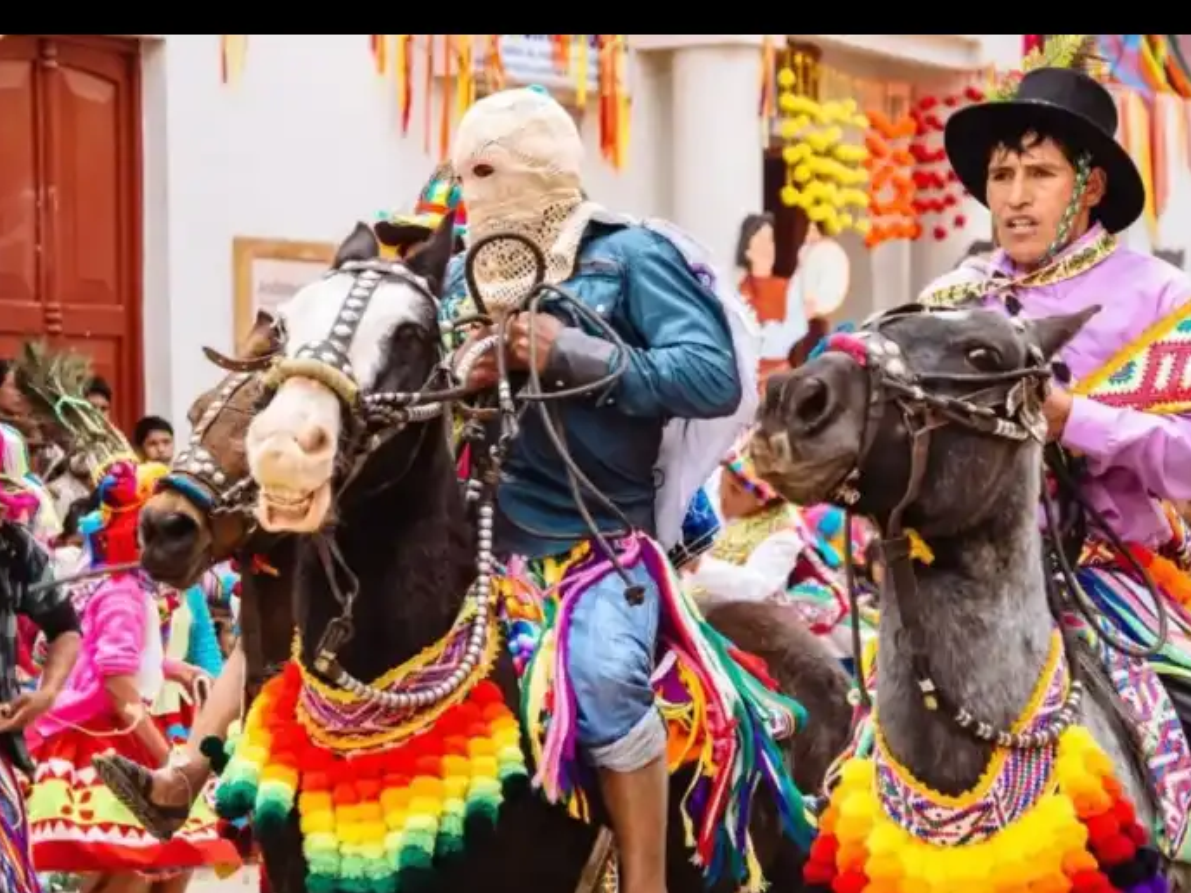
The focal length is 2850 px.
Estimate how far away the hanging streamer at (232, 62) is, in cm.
1642.2
